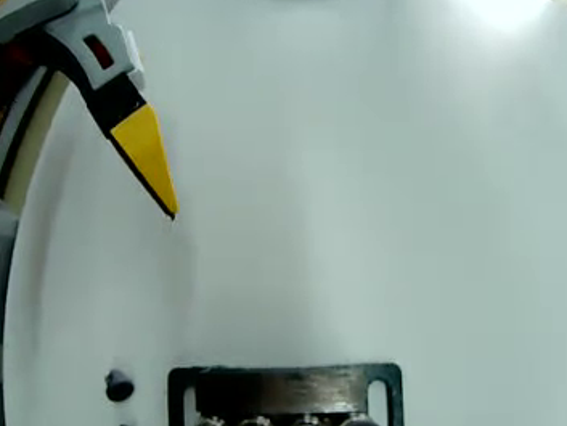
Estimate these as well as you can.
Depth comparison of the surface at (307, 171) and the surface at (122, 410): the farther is the surface at (307, 171).
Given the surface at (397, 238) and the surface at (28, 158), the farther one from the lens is the surface at (28, 158).
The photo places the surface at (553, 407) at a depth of 155 millimeters.
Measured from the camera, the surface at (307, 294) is 202 millimeters away.
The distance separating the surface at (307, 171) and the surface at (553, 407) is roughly 250 millimeters.
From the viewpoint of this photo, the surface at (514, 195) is 231 millimeters away.
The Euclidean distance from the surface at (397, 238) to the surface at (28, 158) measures 1634 millimeters.
